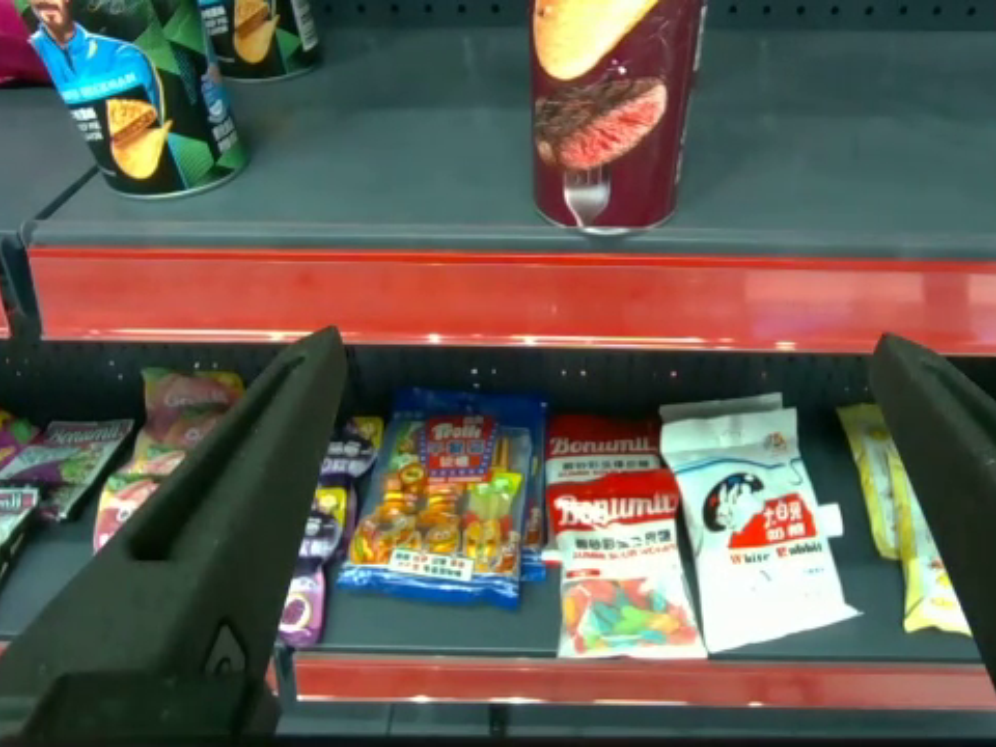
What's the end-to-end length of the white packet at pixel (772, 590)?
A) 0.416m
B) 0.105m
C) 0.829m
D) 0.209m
D) 0.209m
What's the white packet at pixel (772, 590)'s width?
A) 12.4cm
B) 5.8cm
A) 12.4cm
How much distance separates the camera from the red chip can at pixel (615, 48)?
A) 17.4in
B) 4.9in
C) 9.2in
C) 9.2in
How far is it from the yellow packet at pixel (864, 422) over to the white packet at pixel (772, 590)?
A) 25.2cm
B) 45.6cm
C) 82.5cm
A) 25.2cm
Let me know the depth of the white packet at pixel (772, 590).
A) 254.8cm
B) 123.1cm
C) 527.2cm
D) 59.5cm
D) 59.5cm
